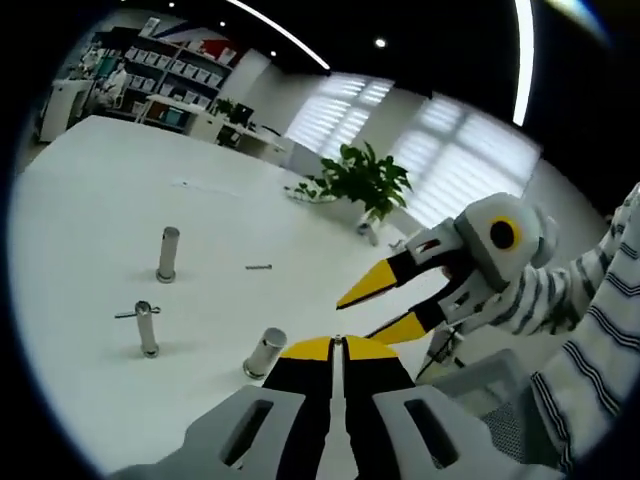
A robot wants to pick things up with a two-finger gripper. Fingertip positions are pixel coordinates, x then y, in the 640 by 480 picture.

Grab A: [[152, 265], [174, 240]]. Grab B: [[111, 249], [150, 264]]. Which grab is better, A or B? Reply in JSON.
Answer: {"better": "A", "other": "misses"}

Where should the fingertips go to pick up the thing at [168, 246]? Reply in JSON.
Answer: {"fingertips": [[151, 250], [184, 257]]}

